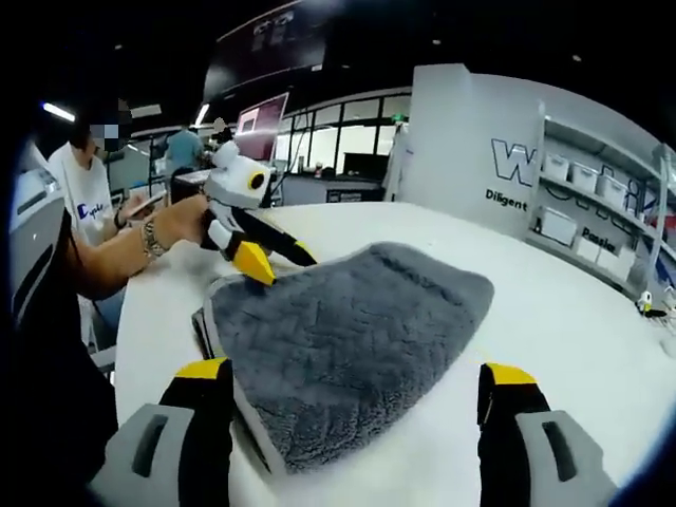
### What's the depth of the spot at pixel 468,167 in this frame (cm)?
223.3 centimetres.

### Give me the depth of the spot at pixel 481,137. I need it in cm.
200.9 centimetres.

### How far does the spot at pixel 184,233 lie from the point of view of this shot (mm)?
253 millimetres.

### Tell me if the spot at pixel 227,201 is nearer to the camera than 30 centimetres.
Yes.

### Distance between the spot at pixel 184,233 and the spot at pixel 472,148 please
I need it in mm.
2858 millimetres.

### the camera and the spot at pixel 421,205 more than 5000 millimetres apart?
No.

